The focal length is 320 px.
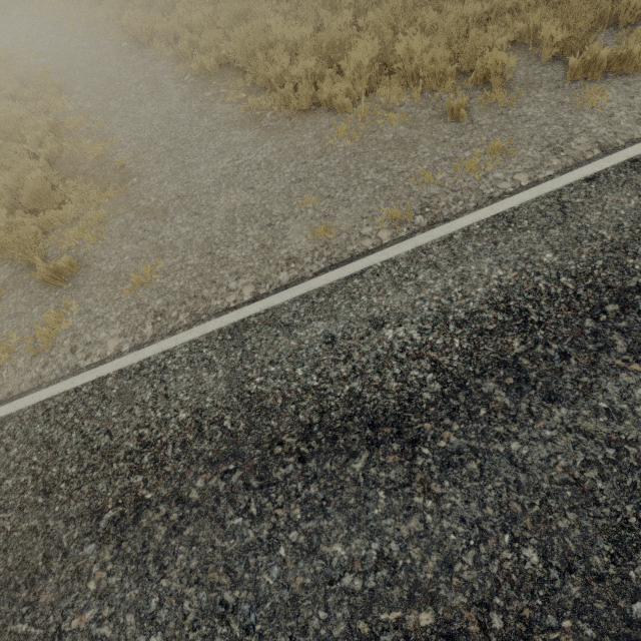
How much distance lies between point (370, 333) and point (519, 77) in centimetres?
535

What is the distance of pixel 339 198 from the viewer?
4.85 m

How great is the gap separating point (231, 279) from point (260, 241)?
74 centimetres

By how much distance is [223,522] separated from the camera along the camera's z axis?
2844 mm

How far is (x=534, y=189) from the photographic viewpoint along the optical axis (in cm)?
400

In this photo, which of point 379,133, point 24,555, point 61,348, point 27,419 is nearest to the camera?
point 24,555

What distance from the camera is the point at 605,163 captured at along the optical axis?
3.96 m

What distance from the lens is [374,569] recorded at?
2.47 metres

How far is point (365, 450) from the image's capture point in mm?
2891

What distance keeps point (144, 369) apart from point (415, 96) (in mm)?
6007

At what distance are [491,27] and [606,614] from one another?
8.63m

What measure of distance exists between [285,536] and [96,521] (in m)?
1.91

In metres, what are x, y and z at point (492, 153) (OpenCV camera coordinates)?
(2.48, -2.41, 4.63)

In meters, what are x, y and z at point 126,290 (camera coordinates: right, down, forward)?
(-2.86, -0.44, 4.73)

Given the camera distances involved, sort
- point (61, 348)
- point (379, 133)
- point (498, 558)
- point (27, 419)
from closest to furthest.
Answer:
1. point (498, 558)
2. point (27, 419)
3. point (61, 348)
4. point (379, 133)

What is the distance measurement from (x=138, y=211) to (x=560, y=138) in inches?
267

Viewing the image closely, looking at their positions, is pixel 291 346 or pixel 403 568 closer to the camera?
pixel 403 568

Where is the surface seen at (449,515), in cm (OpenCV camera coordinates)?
(102, 154, 253)

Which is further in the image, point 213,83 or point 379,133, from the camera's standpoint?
point 213,83

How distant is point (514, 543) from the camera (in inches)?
93.4

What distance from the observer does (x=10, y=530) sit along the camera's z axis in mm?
3227

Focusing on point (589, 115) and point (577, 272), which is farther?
point (589, 115)

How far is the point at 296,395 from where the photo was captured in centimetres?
329
